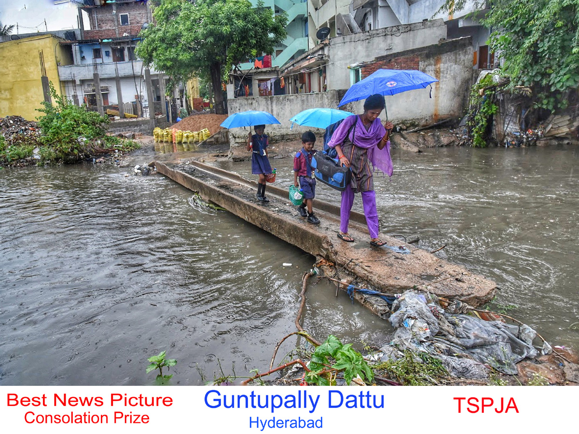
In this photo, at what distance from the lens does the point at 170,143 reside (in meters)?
21.6

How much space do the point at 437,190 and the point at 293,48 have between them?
28.6 m

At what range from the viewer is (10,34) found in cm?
3397

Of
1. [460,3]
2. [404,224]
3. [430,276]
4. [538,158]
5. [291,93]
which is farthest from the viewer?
[291,93]

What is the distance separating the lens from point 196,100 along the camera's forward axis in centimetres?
3938

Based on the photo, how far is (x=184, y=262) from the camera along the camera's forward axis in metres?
5.39

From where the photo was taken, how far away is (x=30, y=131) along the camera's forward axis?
62.5 ft

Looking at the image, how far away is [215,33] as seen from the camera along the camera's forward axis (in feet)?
64.5

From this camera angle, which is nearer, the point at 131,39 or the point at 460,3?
the point at 460,3

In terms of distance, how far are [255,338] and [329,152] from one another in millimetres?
2372

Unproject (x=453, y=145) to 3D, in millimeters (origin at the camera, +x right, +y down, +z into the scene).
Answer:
(6099, -2650, 14711)

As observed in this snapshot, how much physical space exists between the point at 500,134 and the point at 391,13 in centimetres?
1275

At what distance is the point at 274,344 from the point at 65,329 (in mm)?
2088

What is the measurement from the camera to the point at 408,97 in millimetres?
15875

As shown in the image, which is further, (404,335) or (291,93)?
(291,93)

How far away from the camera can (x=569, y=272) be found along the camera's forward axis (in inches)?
171

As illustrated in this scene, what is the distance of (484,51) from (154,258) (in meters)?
20.9

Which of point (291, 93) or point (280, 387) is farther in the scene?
point (291, 93)

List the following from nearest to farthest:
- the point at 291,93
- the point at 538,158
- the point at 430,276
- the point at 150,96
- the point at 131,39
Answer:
the point at 430,276, the point at 538,158, the point at 150,96, the point at 291,93, the point at 131,39

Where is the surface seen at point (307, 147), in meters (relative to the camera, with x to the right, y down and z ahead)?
(0.25, -0.95, 5.40)

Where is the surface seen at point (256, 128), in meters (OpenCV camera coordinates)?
(-0.58, -1.55, 6.88)

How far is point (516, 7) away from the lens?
1284cm

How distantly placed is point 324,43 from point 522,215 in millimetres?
15531
